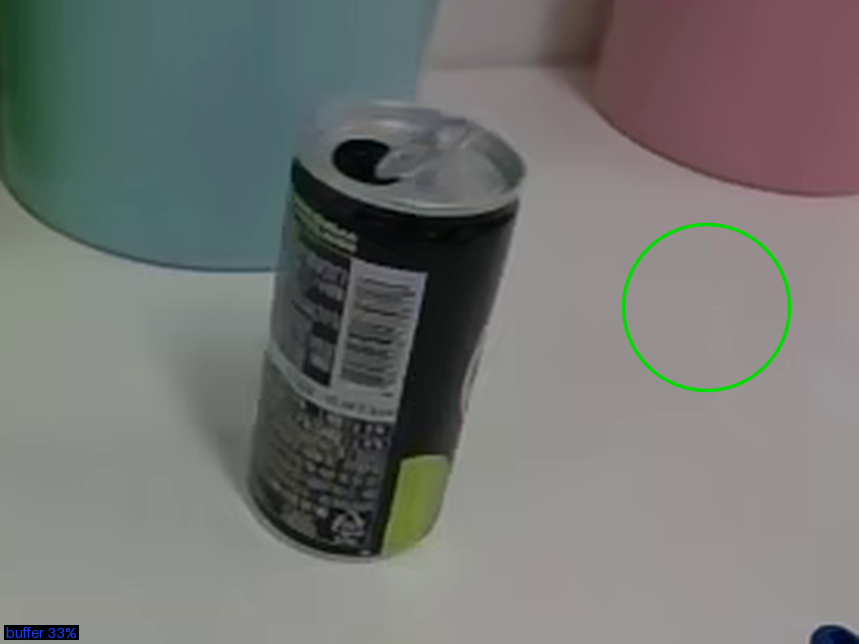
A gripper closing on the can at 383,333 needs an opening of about 5.0 cm.
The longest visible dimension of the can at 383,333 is 11.2 cm.
